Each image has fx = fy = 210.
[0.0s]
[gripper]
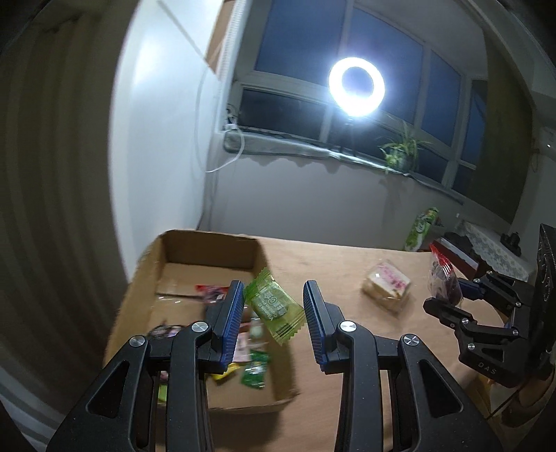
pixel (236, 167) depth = 79 cm
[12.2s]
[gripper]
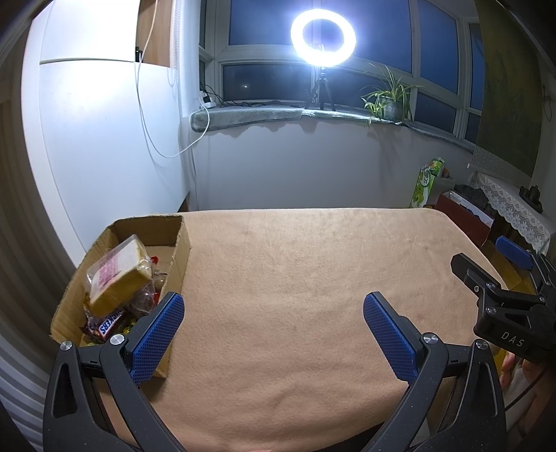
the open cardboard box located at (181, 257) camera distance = 30 cm
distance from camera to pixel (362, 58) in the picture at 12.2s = 110 cm
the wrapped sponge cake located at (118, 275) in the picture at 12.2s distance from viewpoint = 21 cm
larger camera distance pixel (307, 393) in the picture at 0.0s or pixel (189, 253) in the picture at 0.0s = pixel (189, 253) in the picture at 0.0s
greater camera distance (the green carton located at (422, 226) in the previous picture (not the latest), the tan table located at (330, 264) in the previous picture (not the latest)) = the green carton
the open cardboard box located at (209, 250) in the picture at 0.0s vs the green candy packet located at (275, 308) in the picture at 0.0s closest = the green candy packet
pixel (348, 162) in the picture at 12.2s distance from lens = 84 cm
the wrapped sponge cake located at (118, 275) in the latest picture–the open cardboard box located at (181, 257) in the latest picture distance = 11 cm
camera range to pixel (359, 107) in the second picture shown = 135 cm
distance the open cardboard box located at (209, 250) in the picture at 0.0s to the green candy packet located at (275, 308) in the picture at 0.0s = 25 cm
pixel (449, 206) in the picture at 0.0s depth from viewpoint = 101 cm
